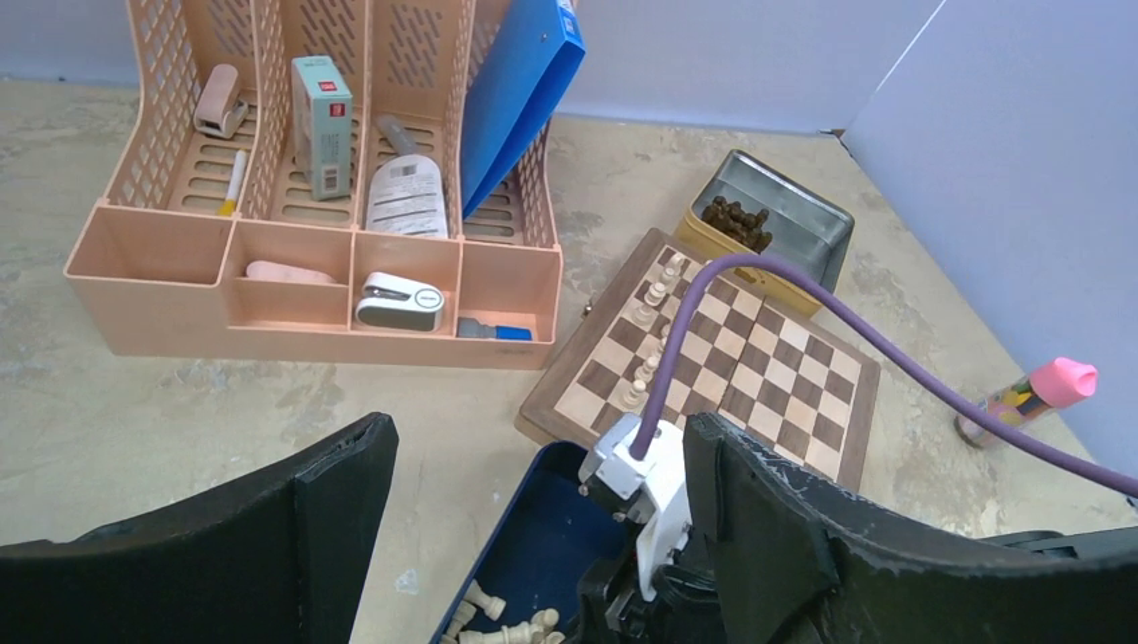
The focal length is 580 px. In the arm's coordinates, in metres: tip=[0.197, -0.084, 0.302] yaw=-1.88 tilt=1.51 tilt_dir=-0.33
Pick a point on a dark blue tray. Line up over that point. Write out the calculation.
Dark blue tray: at (554, 533)
Spot straight below the gripper: (439, 642)
Offset right in the picture ≈ 0.074 m
Offset up in the picture ≈ 0.076 m
Picture right, in the arm's axes = (cos(yaw), sin(yaw)) = (cos(-1.88), sin(-1.88)) = (-0.304, -0.953)
Picture up, in the arm's axes = (-sin(yaw), cos(yaw)) = (0.953, -0.304)
Move = offset right × picture right + offset up × picture up = 0.074 × (-0.304, -0.953) + 0.076 × (0.953, -0.304) = (0.050, -0.094) m
Goal = tip + move = (0.197, -0.084) + (0.050, -0.094) = (0.247, -0.178) m
Length of the move = √(0.050² + (-0.094)²) = 0.106 m
Already lined up (within 0.02 m)? 0.106 ≥ 0.02, so no
